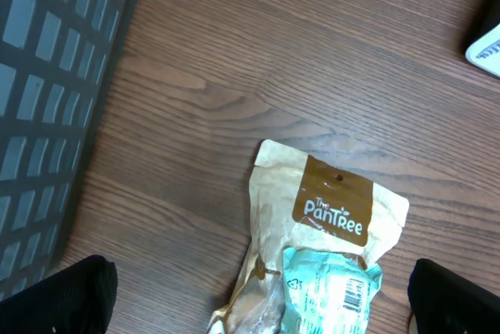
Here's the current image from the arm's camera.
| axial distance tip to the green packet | 9.8cm |
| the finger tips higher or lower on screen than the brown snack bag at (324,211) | Lower |
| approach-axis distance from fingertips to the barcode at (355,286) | 10.1cm |
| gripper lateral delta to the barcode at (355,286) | Right: 7.8cm |
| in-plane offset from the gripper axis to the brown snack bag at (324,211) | Right: 5.8cm / down: 7.4cm |
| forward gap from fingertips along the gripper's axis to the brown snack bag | 14.3cm |
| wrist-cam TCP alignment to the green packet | Right: 5.9cm / down: 11.6cm |
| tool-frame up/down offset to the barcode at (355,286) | Down: 11.6cm |
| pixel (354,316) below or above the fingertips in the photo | Below |
